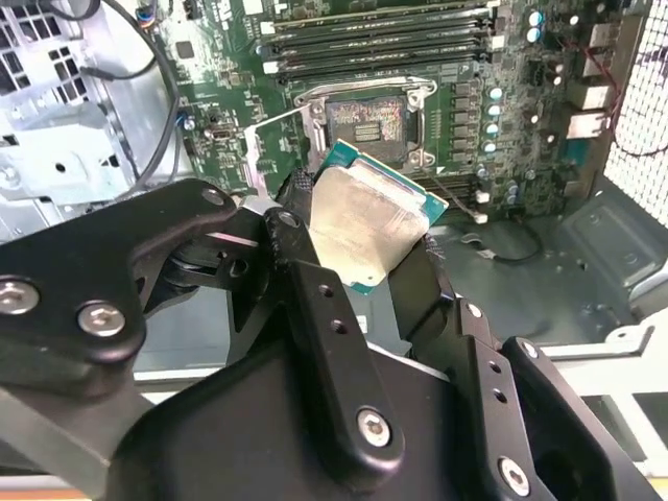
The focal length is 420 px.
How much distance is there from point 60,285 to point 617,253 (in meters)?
0.29

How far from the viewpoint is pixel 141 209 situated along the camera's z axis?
8.6 centimetres

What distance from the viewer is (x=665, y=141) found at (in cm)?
22.9

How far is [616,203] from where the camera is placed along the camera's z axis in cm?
27.5

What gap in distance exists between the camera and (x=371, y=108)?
30.0 centimetres

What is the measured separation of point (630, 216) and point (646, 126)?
0.180 feet

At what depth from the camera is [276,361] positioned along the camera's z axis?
0.238ft

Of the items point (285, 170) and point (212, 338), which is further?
point (285, 170)

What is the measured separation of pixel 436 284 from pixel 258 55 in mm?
229

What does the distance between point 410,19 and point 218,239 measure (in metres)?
0.24

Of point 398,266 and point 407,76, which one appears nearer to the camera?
point 398,266

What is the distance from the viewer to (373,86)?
11.42 inches

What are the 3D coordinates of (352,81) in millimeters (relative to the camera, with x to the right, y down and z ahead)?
(14, -118, 293)

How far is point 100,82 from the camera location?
309 millimetres

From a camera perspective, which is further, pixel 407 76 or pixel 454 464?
pixel 407 76

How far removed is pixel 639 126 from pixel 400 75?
0.500 feet

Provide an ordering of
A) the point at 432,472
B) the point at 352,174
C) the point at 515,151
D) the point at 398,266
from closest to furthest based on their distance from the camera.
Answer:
the point at 432,472 → the point at 352,174 → the point at 398,266 → the point at 515,151

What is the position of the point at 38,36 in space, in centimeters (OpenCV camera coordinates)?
(-18.8, -13.6, 26.2)

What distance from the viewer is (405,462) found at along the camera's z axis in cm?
6.7

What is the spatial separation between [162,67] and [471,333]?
10.91 inches

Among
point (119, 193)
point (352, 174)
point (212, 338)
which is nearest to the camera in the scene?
point (352, 174)

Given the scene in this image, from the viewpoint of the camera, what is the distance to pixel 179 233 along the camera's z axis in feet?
0.29

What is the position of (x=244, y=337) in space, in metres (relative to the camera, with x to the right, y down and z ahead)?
(-0.021, 0.021, 0.099)
